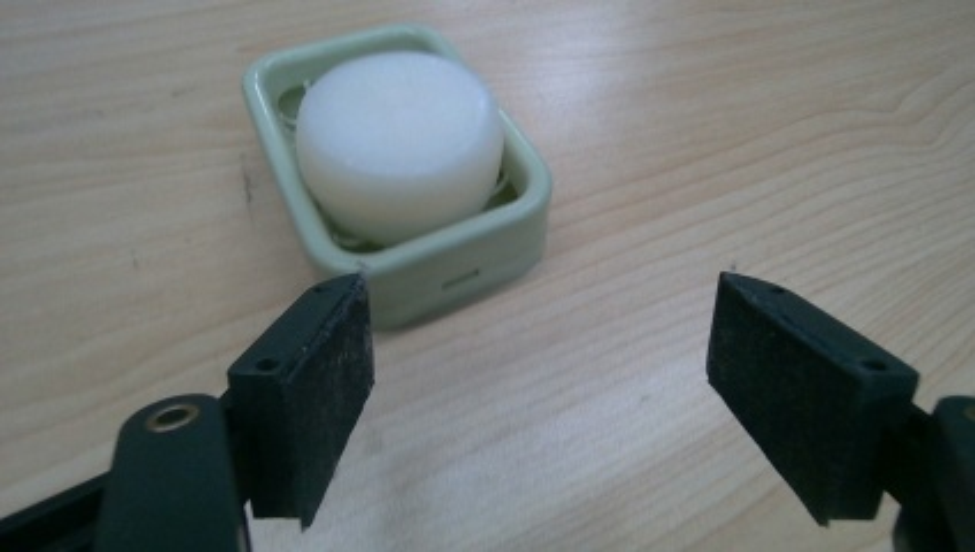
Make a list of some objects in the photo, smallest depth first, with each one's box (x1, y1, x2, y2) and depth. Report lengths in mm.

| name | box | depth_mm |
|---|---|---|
| white round object | [297, 51, 504, 246] | 147 |
| green plastic tray | [244, 25, 552, 329] | 160 |

